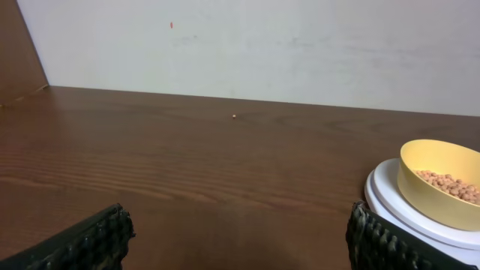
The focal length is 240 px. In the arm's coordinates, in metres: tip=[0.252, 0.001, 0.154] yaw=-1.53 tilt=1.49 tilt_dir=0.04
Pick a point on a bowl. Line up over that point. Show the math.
Bowl: at (440, 157)
Going straight down, the gripper lands: below the image
Error right in the image ≈ 0.262 m
Error up in the image ≈ 0.190 m
Image right, in the arm's axes = (cos(yaw), sin(yaw)) = (cos(-1.53), sin(-1.53)) = (0.041, -0.999)
Image up, in the arm's axes = (-sin(yaw), cos(yaw)) = (0.999, 0.041)
Move = error right × image right + error up × image up = 0.262 × (0.041, -0.999) + 0.190 × (0.999, 0.041) = (0.201, -0.254) m
New position = tip + move = (0.252, 0.001) + (0.201, -0.254) = (0.453, -0.253) m
Length of the move = √(0.201² + (-0.254)²) = 0.324 m
Lined up already (within 0.02 m)? 0.324 ≥ 0.02, so no
